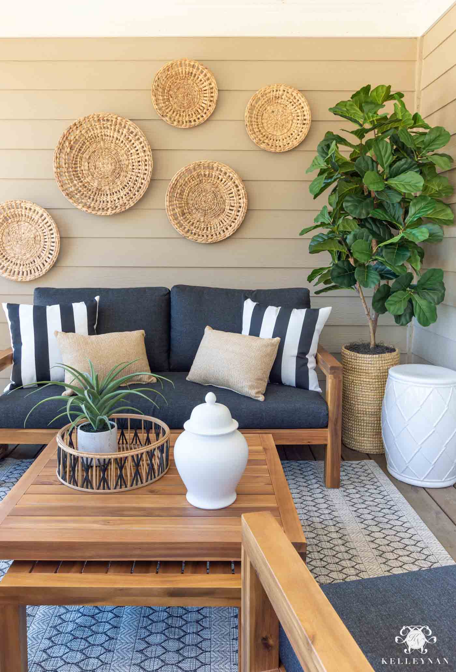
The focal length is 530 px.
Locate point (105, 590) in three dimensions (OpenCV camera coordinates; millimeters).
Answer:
(-314, 652, 1353)

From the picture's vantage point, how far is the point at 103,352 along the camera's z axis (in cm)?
265

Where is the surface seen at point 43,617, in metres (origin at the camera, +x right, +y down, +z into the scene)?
(-0.60, 0.91, 1.71)

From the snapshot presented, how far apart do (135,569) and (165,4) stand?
3.12 meters

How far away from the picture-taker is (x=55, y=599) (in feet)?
4.43

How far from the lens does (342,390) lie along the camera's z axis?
2873mm

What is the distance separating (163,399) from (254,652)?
157 centimetres

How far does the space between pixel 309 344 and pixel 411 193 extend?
0.91m

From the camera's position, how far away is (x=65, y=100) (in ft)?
10.7

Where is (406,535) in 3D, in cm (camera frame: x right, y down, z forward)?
(73, 82, 216)

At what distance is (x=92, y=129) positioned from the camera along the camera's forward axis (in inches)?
128

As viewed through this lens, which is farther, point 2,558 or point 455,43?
point 455,43

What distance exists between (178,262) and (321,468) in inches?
61.0

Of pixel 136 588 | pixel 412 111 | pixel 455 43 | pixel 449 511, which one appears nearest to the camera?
pixel 136 588

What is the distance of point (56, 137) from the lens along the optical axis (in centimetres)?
329

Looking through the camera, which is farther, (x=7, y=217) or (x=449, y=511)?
(x=7, y=217)

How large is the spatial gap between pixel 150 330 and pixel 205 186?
3.26 feet

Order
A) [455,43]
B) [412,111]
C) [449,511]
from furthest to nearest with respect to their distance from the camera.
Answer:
[412,111] > [455,43] > [449,511]

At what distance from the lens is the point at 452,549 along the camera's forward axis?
6.74 feet

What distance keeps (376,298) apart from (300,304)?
420 mm

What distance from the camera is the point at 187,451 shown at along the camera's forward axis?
1.51m

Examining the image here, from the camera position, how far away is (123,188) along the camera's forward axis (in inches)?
129

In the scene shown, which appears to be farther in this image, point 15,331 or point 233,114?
point 233,114
